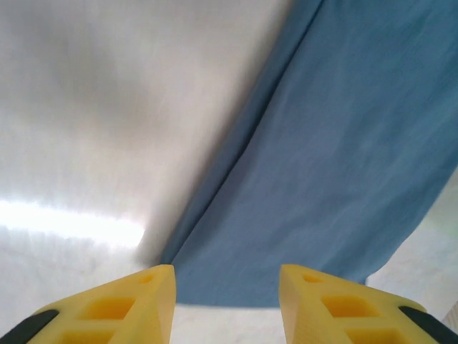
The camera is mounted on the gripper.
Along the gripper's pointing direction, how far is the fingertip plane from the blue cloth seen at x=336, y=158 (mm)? That'd be 111 millimeters.
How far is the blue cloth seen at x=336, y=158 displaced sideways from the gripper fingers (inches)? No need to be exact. Roughly 3 inches right.
